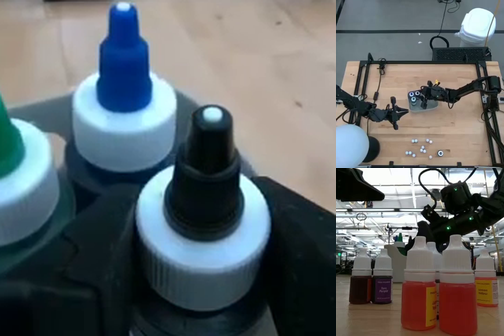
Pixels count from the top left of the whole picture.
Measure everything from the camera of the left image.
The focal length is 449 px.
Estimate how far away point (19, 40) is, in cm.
31.5
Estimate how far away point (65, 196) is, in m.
0.111
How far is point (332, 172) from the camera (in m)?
0.230
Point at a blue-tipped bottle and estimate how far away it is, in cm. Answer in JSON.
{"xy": [122, 115], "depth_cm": 10.6}
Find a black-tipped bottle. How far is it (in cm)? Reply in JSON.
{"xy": [202, 229], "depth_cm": 8.3}
